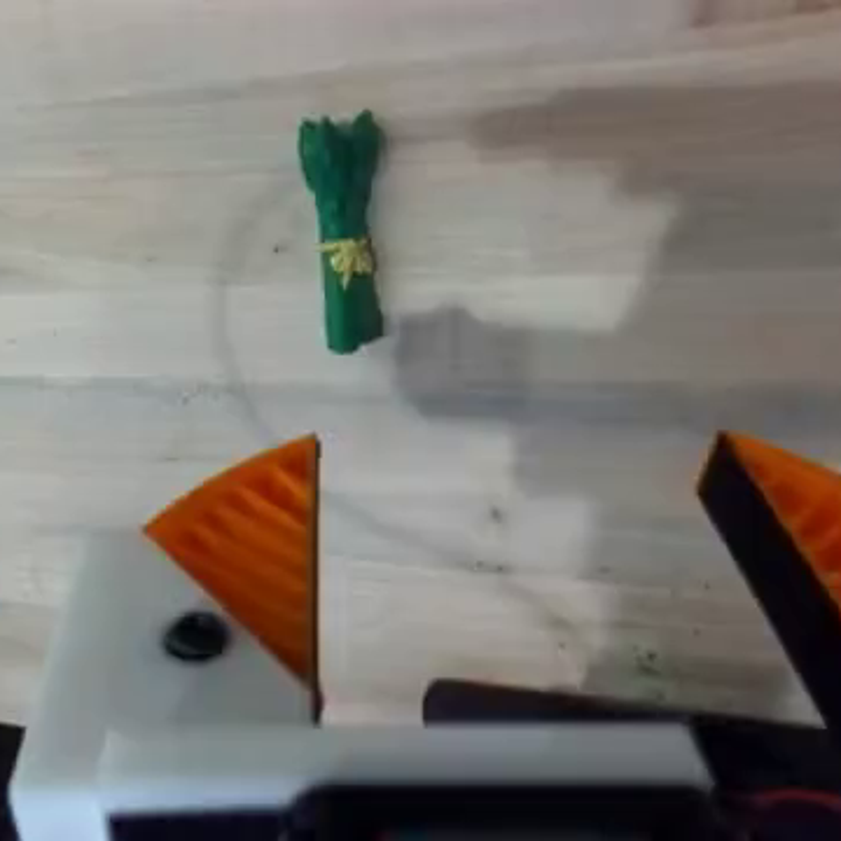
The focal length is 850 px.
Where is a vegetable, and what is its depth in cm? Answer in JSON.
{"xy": [344, 230], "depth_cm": 36.9}
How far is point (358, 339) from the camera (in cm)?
37.9
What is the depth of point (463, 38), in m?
0.354
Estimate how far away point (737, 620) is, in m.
0.372
